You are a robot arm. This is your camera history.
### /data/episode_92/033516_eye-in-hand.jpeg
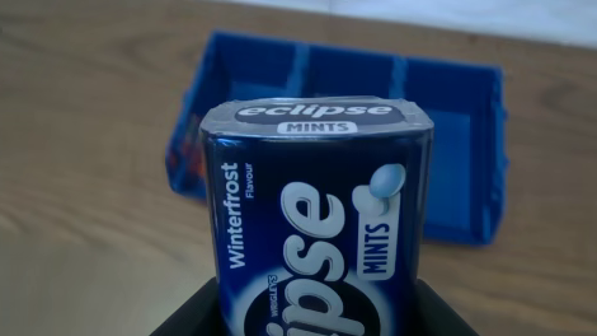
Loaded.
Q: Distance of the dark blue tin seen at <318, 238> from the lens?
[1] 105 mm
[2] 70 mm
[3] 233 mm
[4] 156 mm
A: [2] 70 mm
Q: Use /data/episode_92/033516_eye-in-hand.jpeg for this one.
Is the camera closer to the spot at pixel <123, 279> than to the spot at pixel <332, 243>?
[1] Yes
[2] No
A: [2] No
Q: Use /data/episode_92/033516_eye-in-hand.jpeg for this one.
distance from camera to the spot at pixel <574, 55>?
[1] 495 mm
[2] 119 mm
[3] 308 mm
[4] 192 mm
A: [1] 495 mm
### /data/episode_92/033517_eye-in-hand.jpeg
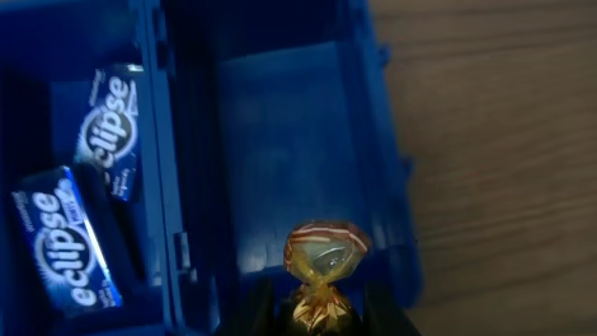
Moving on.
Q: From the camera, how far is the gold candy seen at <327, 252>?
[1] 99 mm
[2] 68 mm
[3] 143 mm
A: [1] 99 mm
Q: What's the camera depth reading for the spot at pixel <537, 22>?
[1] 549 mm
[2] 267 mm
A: [2] 267 mm
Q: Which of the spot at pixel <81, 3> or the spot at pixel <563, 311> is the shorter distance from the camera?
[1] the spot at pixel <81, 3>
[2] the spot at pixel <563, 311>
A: [1] the spot at pixel <81, 3>
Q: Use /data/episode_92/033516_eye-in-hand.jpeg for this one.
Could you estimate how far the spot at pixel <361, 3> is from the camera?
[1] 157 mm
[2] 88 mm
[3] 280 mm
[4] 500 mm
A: [4] 500 mm
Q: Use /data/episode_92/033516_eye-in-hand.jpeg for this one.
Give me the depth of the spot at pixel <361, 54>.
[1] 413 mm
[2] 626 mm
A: [1] 413 mm
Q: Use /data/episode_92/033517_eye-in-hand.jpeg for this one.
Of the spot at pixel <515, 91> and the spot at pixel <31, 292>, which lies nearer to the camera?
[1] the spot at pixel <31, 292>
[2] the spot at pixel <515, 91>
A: [1] the spot at pixel <31, 292>
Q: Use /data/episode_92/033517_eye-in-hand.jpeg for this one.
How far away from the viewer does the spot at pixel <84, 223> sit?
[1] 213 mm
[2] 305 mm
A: [1] 213 mm
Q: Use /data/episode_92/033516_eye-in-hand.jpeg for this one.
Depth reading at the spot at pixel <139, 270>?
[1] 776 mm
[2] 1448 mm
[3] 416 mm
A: [3] 416 mm
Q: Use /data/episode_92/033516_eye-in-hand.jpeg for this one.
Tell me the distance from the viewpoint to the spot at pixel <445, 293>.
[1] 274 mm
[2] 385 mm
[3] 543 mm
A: [2] 385 mm
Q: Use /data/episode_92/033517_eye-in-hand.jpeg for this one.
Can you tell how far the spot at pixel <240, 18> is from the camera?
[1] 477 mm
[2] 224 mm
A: [2] 224 mm
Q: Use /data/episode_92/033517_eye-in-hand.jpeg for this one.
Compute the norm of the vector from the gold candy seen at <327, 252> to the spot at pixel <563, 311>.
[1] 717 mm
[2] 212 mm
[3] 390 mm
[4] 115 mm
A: [2] 212 mm
